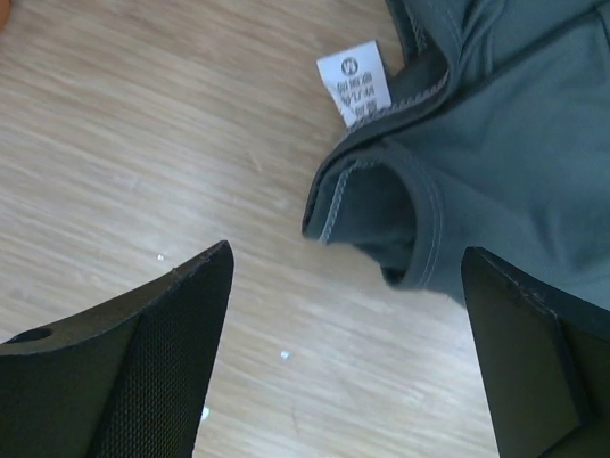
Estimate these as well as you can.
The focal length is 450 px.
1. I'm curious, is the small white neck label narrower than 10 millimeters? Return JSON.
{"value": false}
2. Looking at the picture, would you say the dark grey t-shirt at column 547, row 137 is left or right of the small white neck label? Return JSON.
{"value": "right"}
